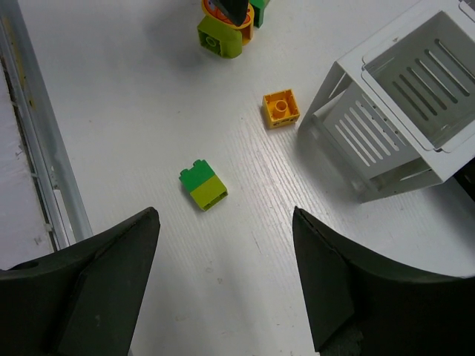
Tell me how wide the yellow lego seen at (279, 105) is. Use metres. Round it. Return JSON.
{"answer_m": 0.04}
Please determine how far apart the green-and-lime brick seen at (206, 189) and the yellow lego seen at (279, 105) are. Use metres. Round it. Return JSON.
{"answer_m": 0.12}
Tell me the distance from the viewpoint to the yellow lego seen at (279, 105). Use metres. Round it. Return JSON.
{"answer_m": 0.32}
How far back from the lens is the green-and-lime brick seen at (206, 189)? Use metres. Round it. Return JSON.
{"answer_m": 0.28}
